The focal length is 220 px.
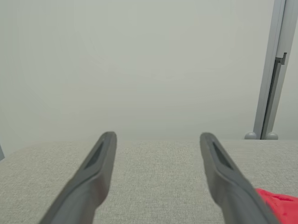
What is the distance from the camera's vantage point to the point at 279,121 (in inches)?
28.17

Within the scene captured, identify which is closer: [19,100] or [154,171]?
[154,171]

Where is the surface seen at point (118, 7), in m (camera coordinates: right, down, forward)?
(-0.087, -0.304, 0.659)

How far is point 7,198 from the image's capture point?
0.331m

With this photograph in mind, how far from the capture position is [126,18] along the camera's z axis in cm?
66.6

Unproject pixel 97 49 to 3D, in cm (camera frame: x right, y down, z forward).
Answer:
(-15.8, -19.8, 71.3)

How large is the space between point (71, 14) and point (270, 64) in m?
0.623

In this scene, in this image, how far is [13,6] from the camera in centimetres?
70.1

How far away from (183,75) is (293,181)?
1.530ft

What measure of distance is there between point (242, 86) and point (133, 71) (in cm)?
35.2

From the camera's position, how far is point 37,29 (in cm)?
71.6

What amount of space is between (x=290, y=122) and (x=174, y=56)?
1.487 feet

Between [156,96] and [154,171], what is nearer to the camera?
[154,171]

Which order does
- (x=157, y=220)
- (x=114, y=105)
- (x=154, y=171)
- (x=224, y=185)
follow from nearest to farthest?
(x=224, y=185)
(x=157, y=220)
(x=154, y=171)
(x=114, y=105)

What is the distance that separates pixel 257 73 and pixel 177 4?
1.041ft

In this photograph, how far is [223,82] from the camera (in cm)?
69.1

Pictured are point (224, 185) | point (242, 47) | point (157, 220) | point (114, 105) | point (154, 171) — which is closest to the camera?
point (224, 185)

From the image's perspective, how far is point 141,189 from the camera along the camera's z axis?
31.8cm

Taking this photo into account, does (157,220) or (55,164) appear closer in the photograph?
(157,220)

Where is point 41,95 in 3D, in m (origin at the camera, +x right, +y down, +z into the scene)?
(-0.378, -0.059, 0.806)

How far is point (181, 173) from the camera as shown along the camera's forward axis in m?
0.347

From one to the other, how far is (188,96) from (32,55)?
1.738ft

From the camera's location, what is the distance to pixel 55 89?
2.586 feet
